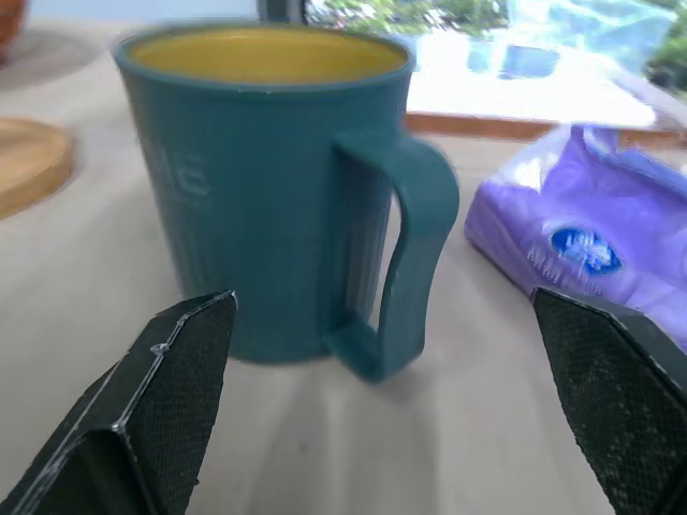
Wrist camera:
**Find the real distance, not the image one, between the mug at 268,184 and the spot at pixel 417,333. (Use unknown if it's out of view.)**
6.0 centimetres.

